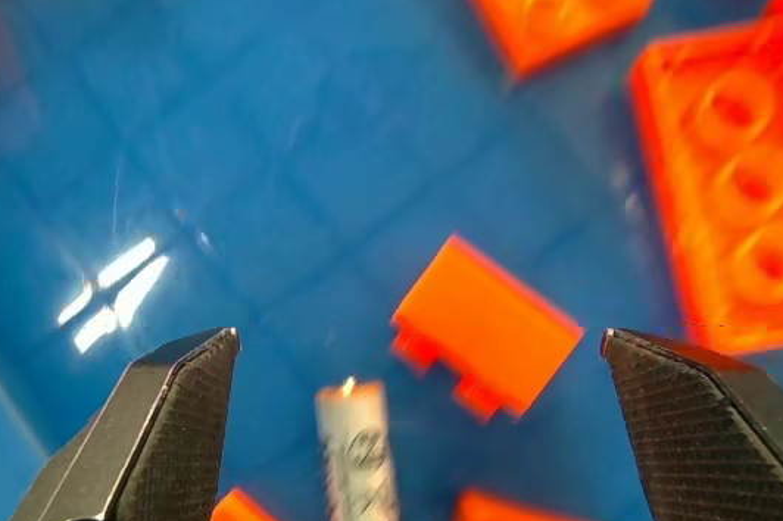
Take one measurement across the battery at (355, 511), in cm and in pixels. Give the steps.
Real span ≈ 1.3 cm
Edges: (330, 514), (398, 506)
Span in the image = sqrt((398 - 330)^2 + (514 - 506)^2) = 68 px
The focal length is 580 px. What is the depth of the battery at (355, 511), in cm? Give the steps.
Distance from the camera = focal length * real span / span in the image = 580 * 1.3 / 68 = 11.1 cm
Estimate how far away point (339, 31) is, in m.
0.133
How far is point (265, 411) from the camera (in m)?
0.125
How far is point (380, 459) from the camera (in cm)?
10.9
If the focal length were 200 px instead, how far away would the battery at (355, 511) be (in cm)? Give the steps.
Distance from the camera = focal length * real span / span in the image = 200 * 1.3 / 68 = 3.8 cm
